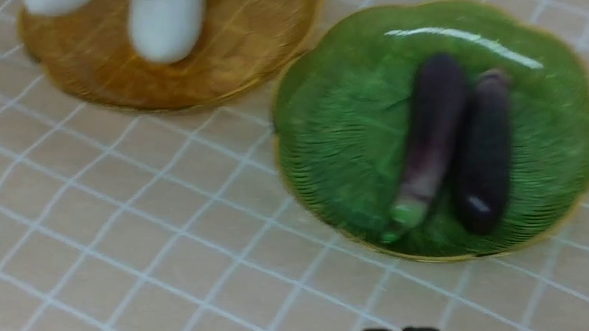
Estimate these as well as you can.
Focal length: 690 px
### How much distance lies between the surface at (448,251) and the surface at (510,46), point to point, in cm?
19.5 cm

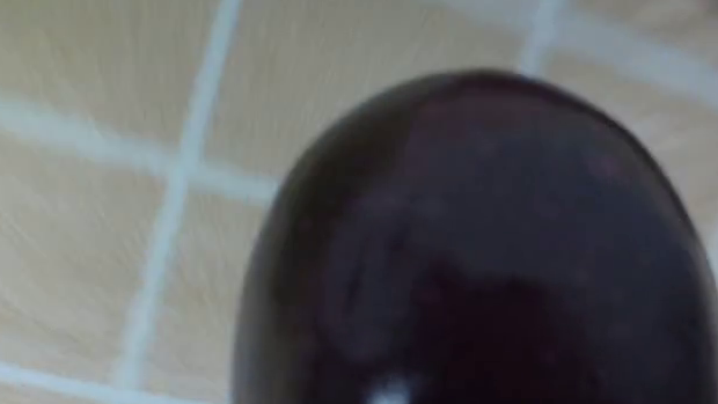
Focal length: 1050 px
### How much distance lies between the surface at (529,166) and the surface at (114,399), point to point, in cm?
9.3 cm

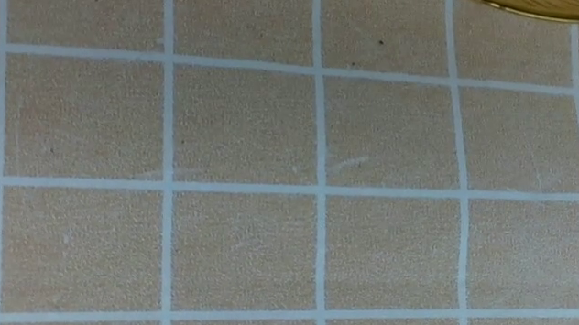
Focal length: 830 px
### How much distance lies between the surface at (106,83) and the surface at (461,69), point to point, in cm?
11.9 cm

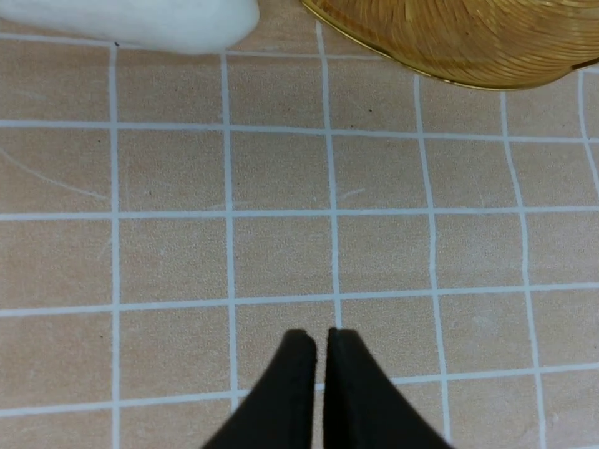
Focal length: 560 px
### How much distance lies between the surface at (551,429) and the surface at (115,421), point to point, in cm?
20.6 cm

